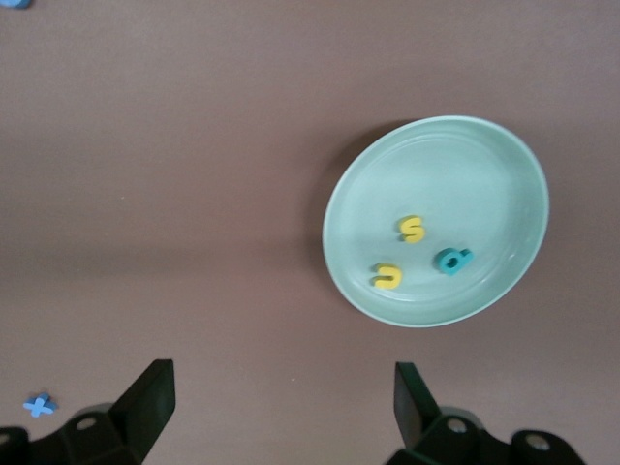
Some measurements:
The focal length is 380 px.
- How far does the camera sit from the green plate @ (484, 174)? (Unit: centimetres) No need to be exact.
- 33 centimetres
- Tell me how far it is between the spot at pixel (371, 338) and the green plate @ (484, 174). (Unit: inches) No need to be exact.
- 8 inches
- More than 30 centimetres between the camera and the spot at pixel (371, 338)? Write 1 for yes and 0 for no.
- 1
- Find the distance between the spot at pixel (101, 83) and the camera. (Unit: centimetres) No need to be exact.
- 29 centimetres
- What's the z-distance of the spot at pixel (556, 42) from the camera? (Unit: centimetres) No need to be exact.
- 30 centimetres
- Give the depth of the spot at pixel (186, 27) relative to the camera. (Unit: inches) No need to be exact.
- 11 inches
